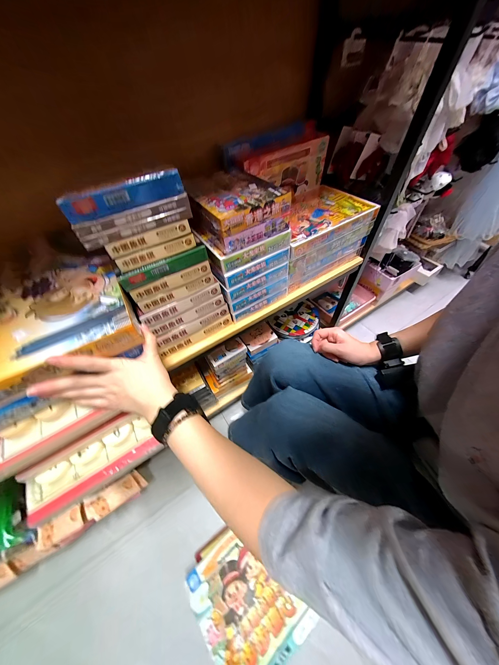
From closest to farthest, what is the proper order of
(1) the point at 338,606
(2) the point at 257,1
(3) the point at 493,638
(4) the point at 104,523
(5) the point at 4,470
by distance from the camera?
(3) the point at 493,638, (1) the point at 338,606, (5) the point at 4,470, (2) the point at 257,1, (4) the point at 104,523

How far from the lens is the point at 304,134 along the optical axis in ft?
1.850

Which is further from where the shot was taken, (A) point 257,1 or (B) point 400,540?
(A) point 257,1

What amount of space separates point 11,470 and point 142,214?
37.8 cm

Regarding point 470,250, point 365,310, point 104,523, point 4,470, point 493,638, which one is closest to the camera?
point 493,638

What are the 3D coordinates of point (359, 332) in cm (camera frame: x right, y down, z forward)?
(64.2, 0.2, 125.4)

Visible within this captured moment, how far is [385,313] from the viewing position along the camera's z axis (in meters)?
1.247

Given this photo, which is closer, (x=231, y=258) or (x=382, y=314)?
(x=231, y=258)

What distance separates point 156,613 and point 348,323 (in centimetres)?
117.5

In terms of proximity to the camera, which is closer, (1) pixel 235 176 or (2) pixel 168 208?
(2) pixel 168 208

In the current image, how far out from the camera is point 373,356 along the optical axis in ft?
1.314

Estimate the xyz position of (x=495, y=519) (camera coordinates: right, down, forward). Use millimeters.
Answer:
(162, 123, 141)

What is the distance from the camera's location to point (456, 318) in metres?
0.273

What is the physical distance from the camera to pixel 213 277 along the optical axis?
41.7 centimetres

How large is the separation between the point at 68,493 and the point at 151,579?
24.06 inches

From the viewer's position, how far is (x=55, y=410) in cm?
30.2

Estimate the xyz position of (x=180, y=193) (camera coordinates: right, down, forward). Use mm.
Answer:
(-95, -192, 296)

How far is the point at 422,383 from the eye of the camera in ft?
1.071

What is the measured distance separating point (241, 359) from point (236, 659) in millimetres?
665

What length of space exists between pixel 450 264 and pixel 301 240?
1.233 meters

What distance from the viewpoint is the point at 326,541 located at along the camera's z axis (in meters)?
0.161

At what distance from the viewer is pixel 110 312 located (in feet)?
0.950

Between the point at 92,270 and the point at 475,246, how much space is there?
5.428 ft
